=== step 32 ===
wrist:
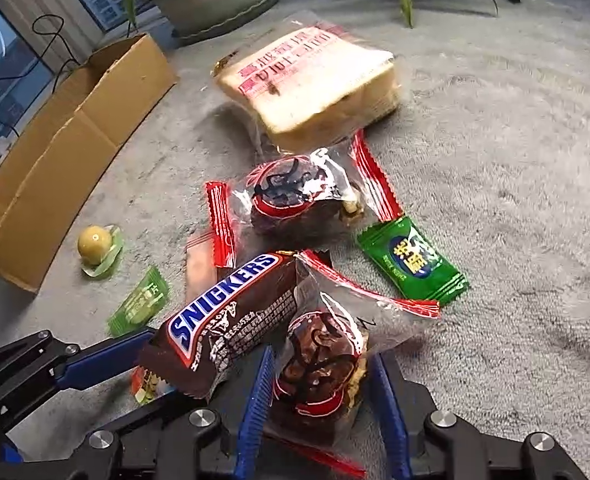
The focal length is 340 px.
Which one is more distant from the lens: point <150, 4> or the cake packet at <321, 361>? Point <150, 4> is the more distant one.
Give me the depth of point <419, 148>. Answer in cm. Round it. That's 17 centimetres.
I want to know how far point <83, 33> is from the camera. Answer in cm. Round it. Point <83, 33> sits about 56 centimetres away.
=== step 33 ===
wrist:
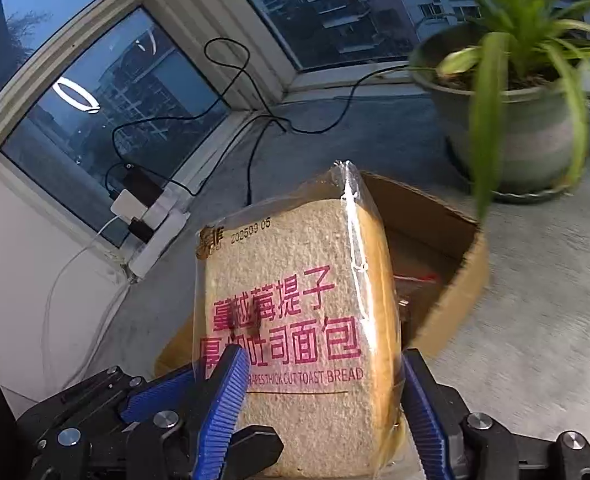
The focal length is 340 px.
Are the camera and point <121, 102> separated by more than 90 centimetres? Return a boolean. false
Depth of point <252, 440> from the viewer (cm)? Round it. About 9 centimetres from the camera.
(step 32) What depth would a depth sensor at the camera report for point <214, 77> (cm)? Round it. Looks like 22 centimetres.
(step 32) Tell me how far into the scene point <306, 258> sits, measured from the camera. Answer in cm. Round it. Close to 13 centimetres.
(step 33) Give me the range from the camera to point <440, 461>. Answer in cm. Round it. I'd estimate 6 centimetres.
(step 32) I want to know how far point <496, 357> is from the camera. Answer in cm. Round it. Its depth is about 11 centimetres.
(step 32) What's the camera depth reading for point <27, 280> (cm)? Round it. I'd say 22 centimetres.
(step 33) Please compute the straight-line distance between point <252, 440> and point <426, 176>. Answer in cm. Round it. That's roughly 30 centimetres.
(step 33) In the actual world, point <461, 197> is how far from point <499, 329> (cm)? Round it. Straight line: 13 centimetres.
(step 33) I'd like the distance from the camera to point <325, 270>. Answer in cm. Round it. Around 11 centimetres.
